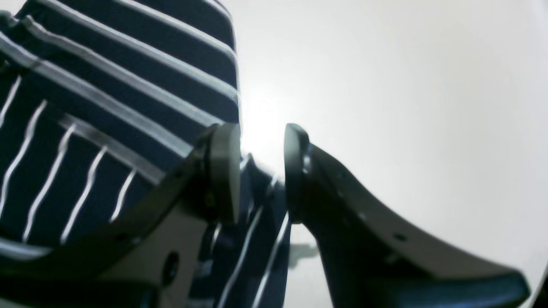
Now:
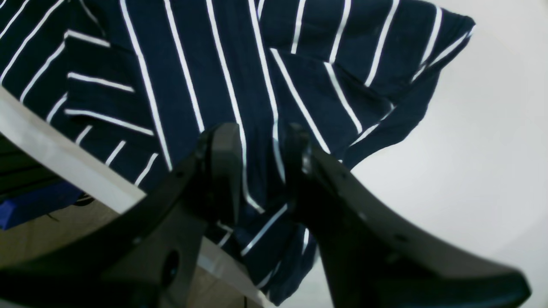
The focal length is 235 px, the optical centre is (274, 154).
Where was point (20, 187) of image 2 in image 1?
out of view
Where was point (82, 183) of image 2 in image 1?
out of view
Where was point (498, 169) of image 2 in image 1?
out of view
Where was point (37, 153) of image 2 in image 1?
out of view
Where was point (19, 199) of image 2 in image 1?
out of view
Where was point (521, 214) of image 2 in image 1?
out of view
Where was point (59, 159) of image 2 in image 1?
out of view
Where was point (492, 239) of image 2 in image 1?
out of view
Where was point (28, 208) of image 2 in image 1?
out of view
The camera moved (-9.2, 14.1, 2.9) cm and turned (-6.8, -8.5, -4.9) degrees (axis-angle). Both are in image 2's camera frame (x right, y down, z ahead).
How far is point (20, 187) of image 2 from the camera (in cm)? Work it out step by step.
In image 1: out of view, so can't triangulate
Depth by eye: about 27.4 cm
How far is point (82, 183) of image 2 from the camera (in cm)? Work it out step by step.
In image 1: out of view, so can't triangulate
Depth by eye: about 19.5 cm
